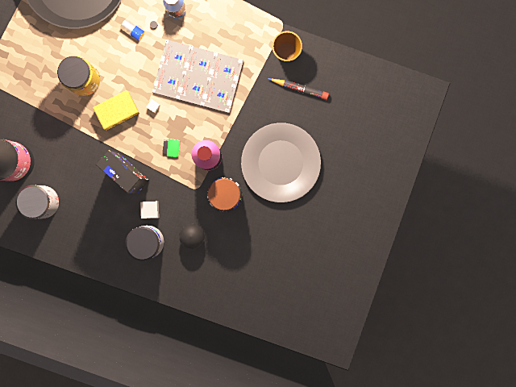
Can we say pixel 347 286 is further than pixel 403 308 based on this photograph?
No

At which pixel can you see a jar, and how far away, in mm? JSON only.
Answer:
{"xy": [78, 76], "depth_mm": 2174}

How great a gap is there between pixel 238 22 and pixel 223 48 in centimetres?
6.7

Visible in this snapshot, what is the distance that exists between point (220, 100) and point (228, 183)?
21.4 cm

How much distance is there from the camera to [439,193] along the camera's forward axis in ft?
9.841

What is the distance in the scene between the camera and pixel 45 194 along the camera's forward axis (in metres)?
2.202

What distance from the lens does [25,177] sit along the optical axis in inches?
90.73

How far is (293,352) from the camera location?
2860 millimetres

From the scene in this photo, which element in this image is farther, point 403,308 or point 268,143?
point 403,308

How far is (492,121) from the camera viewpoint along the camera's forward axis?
3001 mm

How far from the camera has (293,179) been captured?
7.573ft

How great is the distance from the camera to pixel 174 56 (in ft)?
7.553

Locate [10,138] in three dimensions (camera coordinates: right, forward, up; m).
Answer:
(-0.560, 2.313, 0.125)

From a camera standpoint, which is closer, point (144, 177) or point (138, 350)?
point (138, 350)

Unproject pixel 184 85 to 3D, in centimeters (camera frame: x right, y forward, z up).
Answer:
(-16.6, 230.1, 24.4)

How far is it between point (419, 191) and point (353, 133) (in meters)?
0.745

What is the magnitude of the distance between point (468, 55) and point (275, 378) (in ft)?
3.990

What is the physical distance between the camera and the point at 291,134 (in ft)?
7.550
